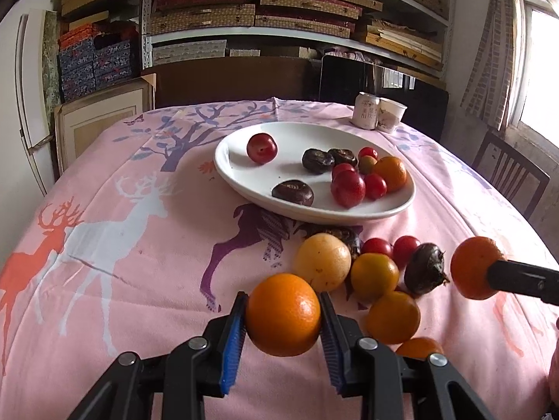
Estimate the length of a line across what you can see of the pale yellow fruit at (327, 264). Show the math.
Real size ~ 4.0 cm
Edge pixels: (302, 244), (345, 279)
Size in the image = sqrt((345 - 302)**2 + (279 - 244)**2) = 55 px
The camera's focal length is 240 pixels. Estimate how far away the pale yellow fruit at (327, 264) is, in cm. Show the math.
Distance from the camera = focal length * real size / size in the image = 240 * 4.0 / 55 = 17.5 cm
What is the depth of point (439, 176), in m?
0.367
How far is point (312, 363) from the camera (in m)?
0.138
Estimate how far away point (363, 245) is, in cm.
20.3
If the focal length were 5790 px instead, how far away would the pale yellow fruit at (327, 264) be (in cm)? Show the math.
Distance from the camera = focal length * real size / size in the image = 5790 * 4.0 / 55 = 421.1 cm
